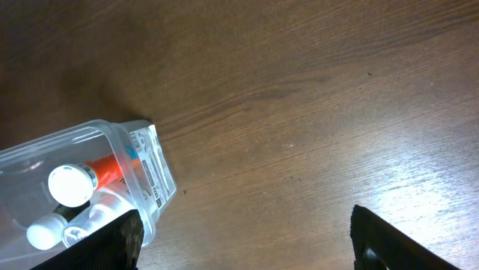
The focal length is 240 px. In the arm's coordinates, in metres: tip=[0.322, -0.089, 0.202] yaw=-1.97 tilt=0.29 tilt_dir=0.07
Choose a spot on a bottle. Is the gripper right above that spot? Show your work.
Bottle: pixel (43, 231)
Where the gripper would land: (260, 133)
Offset right in the image: about -0.202 m
Offset up in the image: about -0.084 m
Image right, in the arm's axes = (cos(yaw), sin(yaw)) = (cos(-1.97), sin(-1.97)) = (-0.389, -0.921)
Image up, in the arm's axes = (-sin(yaw), cos(yaw)) = (0.921, -0.389)
Move = offset right * image right + offset up * image up = -0.202 * (-0.389, -0.921) + (-0.084) * (0.921, -0.389) = (0.001, 0.219) m
Goal = tip + move = (0.322, -0.089) + (0.001, 0.219) = (0.323, 0.130) m
Distance to move = sqrt(0.001^2 + 0.219^2) = 0.219 m
Lined up (within 0.02 m)? 0.219 >= 0.02, so no
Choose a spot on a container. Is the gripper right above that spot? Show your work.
Container: pixel (135, 137)
Where the gripper would land: (260, 133)
Offset right in the image: about -0.130 m
Offset up in the image: about 0.002 m
Image right, in the arm's axes = (cos(yaw), sin(yaw)) = (cos(-1.97), sin(-1.97)) = (-0.389, -0.921)
Image up, in the arm's axes = (-sin(yaw), cos(yaw)) = (0.921, -0.389)
Move = offset right * image right + offset up * image up = -0.130 * (-0.389, -0.921) + 0.002 * (0.921, -0.389) = (0.052, 0.119) m
Goal = tip + move = (0.322, -0.089) + (0.052, 0.119) = (0.374, 0.030) m
Distance to move = sqrt(0.052^2 + 0.119^2) = 0.130 m
Lined up (within 0.02 m)? 0.130 >= 0.02, so no
